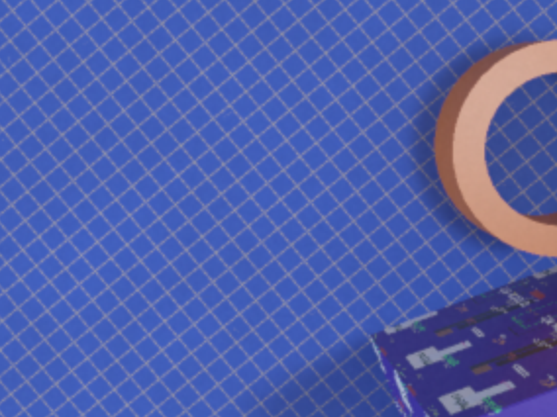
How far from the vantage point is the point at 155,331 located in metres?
0.741

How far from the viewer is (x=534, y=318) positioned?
2.193ft

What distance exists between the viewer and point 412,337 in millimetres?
712

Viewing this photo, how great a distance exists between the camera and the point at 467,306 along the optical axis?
2.410ft

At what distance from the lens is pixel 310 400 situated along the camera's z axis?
751mm

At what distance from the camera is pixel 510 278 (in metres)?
0.752

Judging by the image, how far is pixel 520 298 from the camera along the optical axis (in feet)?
2.337
